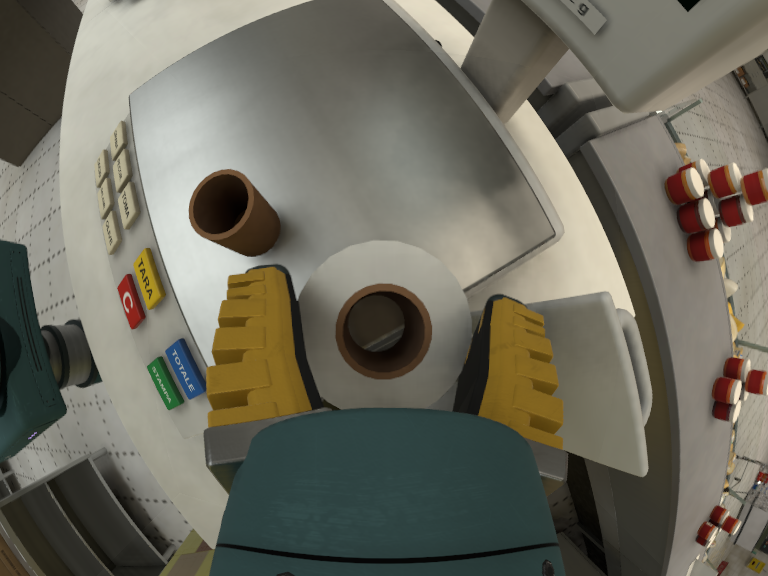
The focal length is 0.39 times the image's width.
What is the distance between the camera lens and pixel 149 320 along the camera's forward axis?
9.07 inches

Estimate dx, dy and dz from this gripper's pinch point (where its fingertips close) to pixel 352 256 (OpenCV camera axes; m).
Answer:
(-0.014, -0.027, 0.006)

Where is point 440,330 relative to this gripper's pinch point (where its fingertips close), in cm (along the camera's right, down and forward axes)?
(2.3, 0.4, 0.7)

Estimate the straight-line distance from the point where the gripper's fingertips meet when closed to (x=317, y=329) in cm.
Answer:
2.8

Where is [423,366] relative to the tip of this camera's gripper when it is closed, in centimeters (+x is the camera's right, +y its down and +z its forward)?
(1.5, 1.9, 0.6)

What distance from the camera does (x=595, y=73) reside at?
114 mm

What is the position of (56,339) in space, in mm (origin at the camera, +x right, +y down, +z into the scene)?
(-670, 105, 350)

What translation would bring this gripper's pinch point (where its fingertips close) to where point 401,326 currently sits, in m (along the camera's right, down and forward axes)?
(0.011, 0.012, 0.085)

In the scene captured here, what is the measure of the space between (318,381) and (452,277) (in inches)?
2.80

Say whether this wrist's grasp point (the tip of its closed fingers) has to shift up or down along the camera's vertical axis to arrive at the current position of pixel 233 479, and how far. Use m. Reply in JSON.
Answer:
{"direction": "down", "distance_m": 0.025}

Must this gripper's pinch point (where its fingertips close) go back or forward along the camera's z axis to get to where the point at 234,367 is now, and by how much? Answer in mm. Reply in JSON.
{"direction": "back", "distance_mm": 53}

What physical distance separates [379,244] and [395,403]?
6.7 centimetres

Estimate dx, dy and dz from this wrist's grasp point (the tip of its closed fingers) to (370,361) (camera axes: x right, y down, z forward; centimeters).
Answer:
(-0.8, 2.1, 2.5)

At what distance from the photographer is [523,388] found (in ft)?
0.239

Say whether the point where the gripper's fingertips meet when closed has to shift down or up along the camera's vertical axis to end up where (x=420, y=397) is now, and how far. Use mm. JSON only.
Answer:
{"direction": "down", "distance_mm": 32}

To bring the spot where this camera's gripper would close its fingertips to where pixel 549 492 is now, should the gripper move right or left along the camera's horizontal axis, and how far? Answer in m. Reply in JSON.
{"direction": "right", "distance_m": 0.036}

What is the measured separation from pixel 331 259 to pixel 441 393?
0.240ft

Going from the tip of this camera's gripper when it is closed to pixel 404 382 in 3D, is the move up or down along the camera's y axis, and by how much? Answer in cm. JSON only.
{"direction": "down", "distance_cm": 2.5}

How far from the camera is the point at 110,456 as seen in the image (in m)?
1.007

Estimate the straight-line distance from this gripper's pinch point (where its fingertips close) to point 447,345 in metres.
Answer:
0.028
